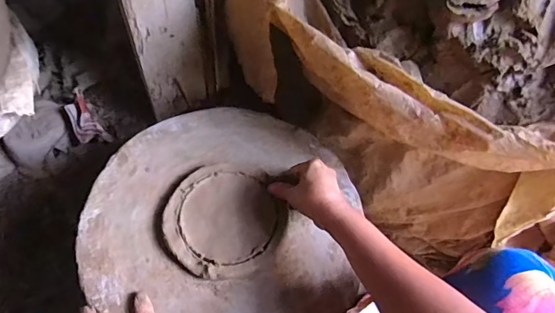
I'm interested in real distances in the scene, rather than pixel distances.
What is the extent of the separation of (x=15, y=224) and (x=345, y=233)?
25.34 inches

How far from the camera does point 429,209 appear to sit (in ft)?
2.137

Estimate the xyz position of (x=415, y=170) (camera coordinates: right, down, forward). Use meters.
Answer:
(0.191, 0.020, 0.579)

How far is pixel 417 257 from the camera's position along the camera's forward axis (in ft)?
2.385

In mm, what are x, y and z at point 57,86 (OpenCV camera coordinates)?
(-436, -139, 830)

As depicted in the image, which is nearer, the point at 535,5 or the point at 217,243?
the point at 535,5

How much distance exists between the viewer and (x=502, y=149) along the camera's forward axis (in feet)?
1.393

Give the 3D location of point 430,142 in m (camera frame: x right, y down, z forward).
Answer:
(0.170, -0.015, 0.466)

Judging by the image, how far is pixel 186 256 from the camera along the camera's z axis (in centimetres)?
49.7

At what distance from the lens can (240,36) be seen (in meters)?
0.602

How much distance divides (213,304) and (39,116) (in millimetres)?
507

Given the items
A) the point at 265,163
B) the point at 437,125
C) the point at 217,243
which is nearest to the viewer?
the point at 437,125

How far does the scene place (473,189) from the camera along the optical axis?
589mm

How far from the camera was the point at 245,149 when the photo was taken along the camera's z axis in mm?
597

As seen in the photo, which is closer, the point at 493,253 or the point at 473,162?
the point at 493,253

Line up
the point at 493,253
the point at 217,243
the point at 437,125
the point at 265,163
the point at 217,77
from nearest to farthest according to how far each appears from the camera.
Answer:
the point at 493,253
the point at 437,125
the point at 217,243
the point at 265,163
the point at 217,77

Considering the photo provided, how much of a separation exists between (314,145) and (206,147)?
154 mm

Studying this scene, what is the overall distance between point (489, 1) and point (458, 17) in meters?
0.031

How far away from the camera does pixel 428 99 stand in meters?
0.449

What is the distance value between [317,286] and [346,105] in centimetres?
21.9

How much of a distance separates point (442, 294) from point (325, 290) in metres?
0.168

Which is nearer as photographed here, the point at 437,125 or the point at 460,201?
the point at 437,125

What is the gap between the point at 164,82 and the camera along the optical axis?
0.695 metres
